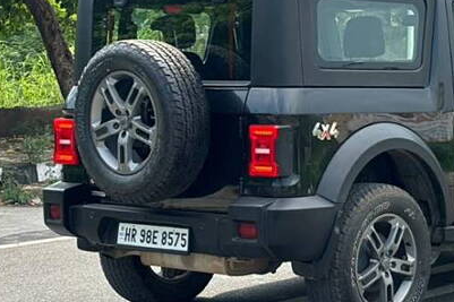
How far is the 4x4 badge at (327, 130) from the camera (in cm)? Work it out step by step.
Opposite edges: (312, 131), (339, 131)
Actual size: about 13.6 cm
Apparent size = 339 - 312 = 27 px
Focal length: about 1240 px
Depth = focal length * actual size / apparent size = 1240 * 13.6 / 27 = 624.6 cm
